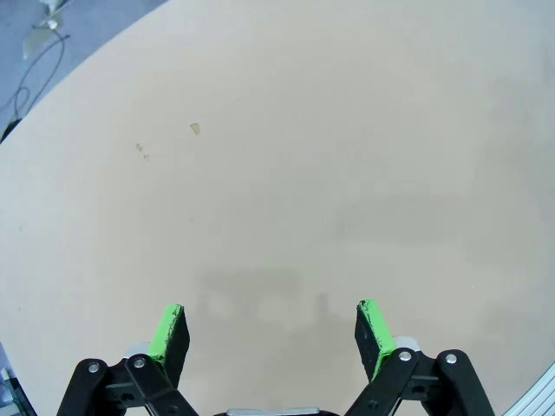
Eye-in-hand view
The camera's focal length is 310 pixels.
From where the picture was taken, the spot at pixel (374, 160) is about 25.5cm away.
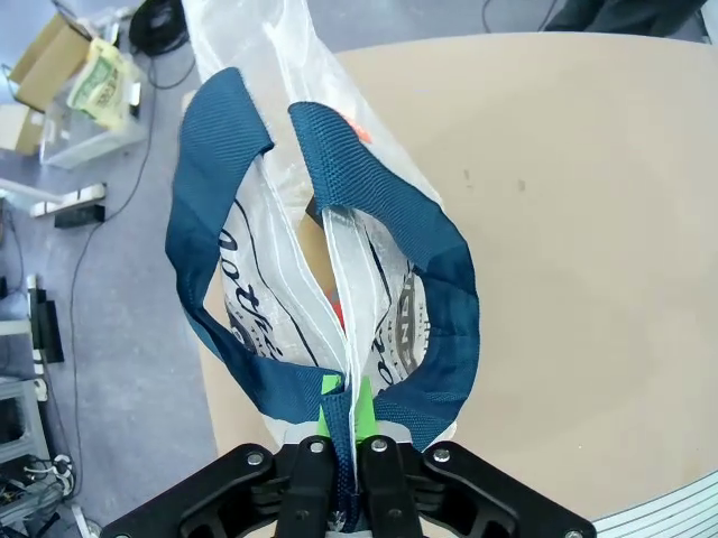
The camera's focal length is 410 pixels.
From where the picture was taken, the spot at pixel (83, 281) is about 131.2cm away.
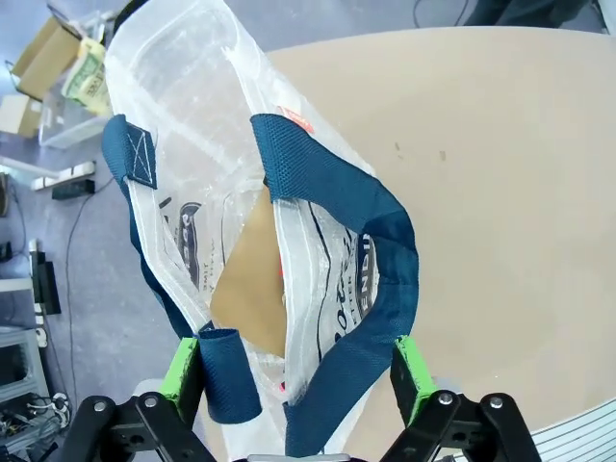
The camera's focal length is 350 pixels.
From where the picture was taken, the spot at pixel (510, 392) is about 39.7cm away.
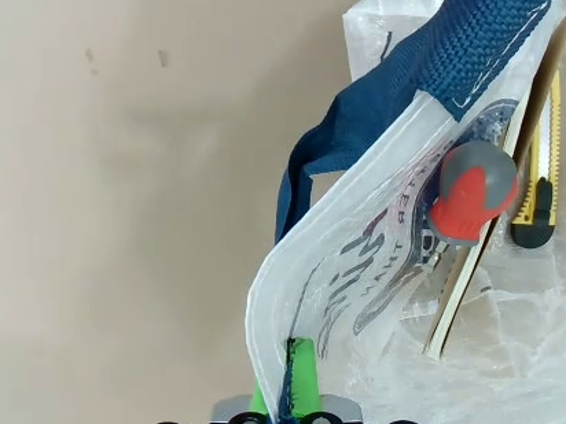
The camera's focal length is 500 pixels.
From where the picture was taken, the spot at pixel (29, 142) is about 34.2cm away.
